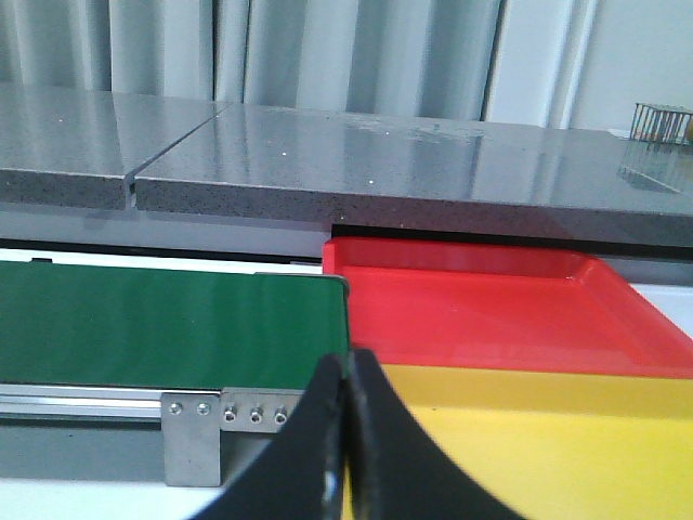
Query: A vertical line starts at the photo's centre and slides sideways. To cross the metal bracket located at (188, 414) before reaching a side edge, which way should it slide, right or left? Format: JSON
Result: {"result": "left"}
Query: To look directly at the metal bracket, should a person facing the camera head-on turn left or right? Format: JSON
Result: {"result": "right"}
